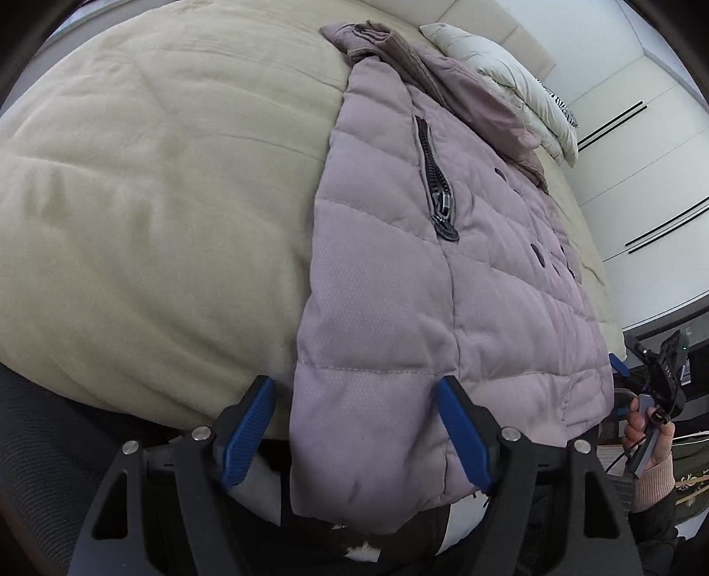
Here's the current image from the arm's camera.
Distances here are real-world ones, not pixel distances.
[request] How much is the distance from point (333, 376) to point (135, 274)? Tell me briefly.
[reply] The distance separating point (333, 376) and point (135, 274) is roughly 94 millimetres.
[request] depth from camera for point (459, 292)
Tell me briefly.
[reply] By my estimate, point (459, 292) is 149 millimetres from the camera.
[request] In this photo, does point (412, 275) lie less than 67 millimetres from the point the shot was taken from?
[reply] no
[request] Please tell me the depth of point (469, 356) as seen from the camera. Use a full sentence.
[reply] Relative to the camera, point (469, 356) sits at a depth of 139 millimetres.
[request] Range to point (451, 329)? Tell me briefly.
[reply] The distance between the lens and point (451, 329) is 137 millimetres.
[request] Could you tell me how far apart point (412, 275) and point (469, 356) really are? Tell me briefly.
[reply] Point (412, 275) and point (469, 356) sit about 55 millimetres from each other.
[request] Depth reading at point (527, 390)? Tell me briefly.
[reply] In camera coordinates, point (527, 390) has a depth of 158 millimetres.
